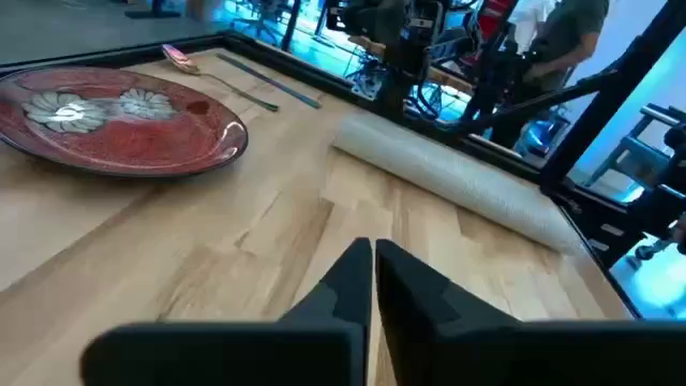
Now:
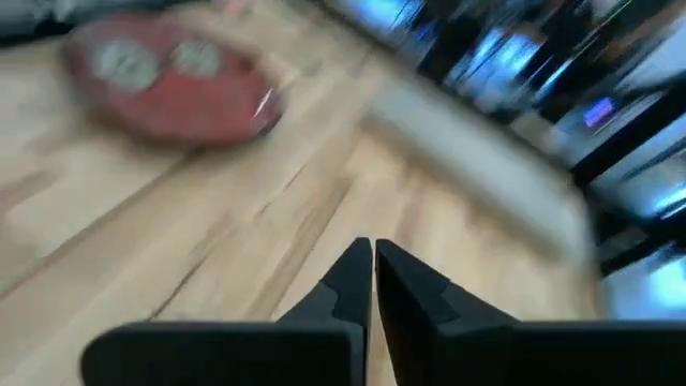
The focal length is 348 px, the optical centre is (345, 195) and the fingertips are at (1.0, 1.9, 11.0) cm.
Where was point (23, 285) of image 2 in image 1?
out of view
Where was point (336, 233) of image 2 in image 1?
[327, 255]
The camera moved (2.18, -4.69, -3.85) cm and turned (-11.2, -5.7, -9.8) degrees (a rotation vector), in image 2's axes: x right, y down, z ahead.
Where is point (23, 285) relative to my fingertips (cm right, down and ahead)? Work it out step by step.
Match in image 1: out of view, so can't triangulate
Estimated depth ≈ 23.6 cm
Right of the camera ≈ -22.2 cm
Down from the camera ≈ 6.2 cm
From the fingertips = (right, down, depth) − fingertips = (-22.2, 6.2, 23.6) − (1.0, 1.9, 11.0) = (-23.2, 4.3, 12.6) cm
If I closed now, would that point be between the fingertips? no
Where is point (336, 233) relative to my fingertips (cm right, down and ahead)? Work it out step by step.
Match in image 1: (327, 255)
Lens distortion: small
With the camera's turn undone = (327, 255) rotated by (11.2, 5.7, 9.8) degrees = (358, 186)
Shift in y = 186 − 233 = -47 px
Pixels from centre = 186 − 195 = -9 px
Depth = (focal length × move down − pixels from centre × move ahead) / shift = (348 × (-4.69) − (-9) × (-3.85)) / (-47) = (-1632.12 − 34.65) / (-47) = -1666.77 / (-47) = 35.5 cm
Right of the camera = (x − centre x) × depth / focal length = (336 − 345) × 35.5 / 348 = -0.9 cm
Down from the camera = (y − centre y) × depth / focal length = (233 − 195) × 35.5 / 348 = 3.9 cm
From the fingertips = (right, down, depth) − fingertips = (-0.9, 3.9, 35.5) − (1.0, 1.9, 11.0) = (-1.9, 2.0, 24.5) cm
If I closed now, would that point be between the fingertips? no
